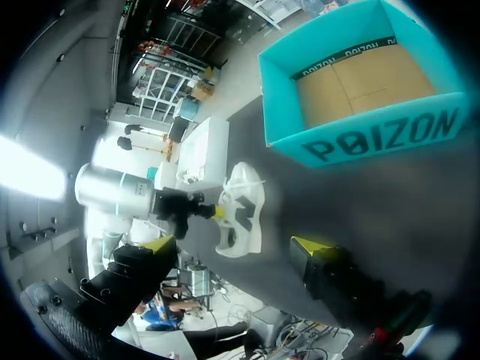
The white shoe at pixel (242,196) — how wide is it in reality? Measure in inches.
4.3 inches

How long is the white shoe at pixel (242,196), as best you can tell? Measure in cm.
27.5 centimeters

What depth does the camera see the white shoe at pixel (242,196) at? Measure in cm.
44.1 centimeters

